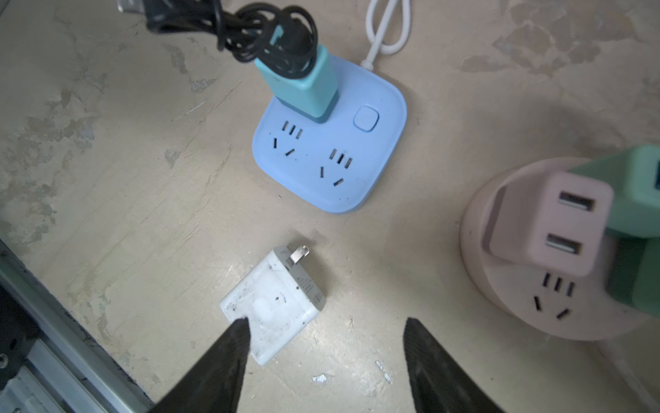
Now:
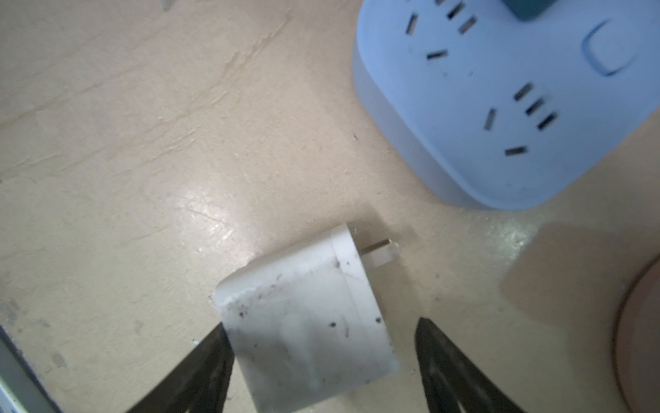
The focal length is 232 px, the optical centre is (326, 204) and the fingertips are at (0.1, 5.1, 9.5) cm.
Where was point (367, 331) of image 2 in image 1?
[294, 295]
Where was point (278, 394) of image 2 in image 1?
[262, 345]
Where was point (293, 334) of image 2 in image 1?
[260, 310]
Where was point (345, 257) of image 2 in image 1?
[273, 262]
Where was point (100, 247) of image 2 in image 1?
[165, 304]
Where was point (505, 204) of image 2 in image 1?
[342, 209]
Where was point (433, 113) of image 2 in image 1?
[296, 179]
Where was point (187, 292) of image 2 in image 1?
[214, 314]
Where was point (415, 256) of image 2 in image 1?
[331, 250]
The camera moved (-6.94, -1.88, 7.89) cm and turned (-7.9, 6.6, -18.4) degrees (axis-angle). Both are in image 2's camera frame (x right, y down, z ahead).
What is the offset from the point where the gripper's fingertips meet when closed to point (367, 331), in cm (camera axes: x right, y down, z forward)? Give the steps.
In image 1: (294, 295)
Lens distortion: small
Corrected for the turn = (294, 295) rotated by (7.9, -6.6, 18.4) degrees = (246, 244)
Parallax in x = 246 - 367 = -121 px
Pixels from centre = 246 - 326 = -80 px
Depth = (focal length · move right - pixels from centre · move ahead) / parallax = (232 · (-6.94) - (-80) · 7.89) / (-121) = (-1610.08 - (-631.2)) / (-121) = -978.88 / (-121) = 8.1 cm
Right of the camera ≈ 1.5 cm
Down from the camera ≈ 4.1 cm
Offset = (right, down, depth) - fingertips = (1.5, 4.1, 8.1) - (0.1, 5.1, 9.5) = (1.4, -1.0, -1.4) cm
Between the fingers? maybe
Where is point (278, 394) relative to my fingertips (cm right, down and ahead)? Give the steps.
In image 1: (262, 345)
Lens distortion: small
Corrected for the turn = (262, 345) rotated by (7.9, -6.6, 18.4) degrees = (201, 280)
Parallax in y = 280 - 394 = -114 px
Pixels from centre = 280 - 204 = 76 px
Depth = (focal length · move down - pixels from centre · move ahead) / parallax = (232 · (-1.88) - 76 · 7.89) / (-114) = (-436.16 - 599.64) / (-114) = -1035.8 / (-114) = 9.1 cm
Right of the camera ≈ -1.9 cm
Down from the camera ≈ 7.0 cm
Offset = (right, down, depth) - fingertips = (-1.9, 7.0, 9.1) - (0.1, 5.1, 9.5) = (-2.0, 1.9, -0.4) cm
Between the fingers? maybe
